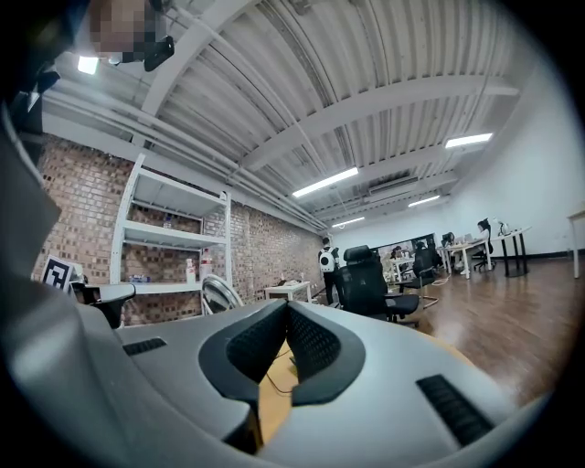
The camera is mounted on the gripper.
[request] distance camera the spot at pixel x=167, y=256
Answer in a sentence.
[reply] Measured from the camera, the spot at pixel x=167, y=256 is 120.9 centimetres away.
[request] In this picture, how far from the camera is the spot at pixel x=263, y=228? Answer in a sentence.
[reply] The spot at pixel x=263, y=228 appears at a camera distance of 276.1 centimetres.
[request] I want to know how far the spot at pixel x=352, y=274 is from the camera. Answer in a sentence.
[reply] The range from the camera to the spot at pixel x=352, y=274 is 146.8 centimetres.
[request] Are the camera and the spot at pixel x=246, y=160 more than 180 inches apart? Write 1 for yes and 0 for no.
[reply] 0
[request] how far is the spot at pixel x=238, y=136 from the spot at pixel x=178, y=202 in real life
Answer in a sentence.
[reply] A straight line from the spot at pixel x=178, y=202 to the spot at pixel x=238, y=136 would be 122.4 centimetres long.
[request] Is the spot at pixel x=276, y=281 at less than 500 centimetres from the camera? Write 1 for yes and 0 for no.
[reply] 1
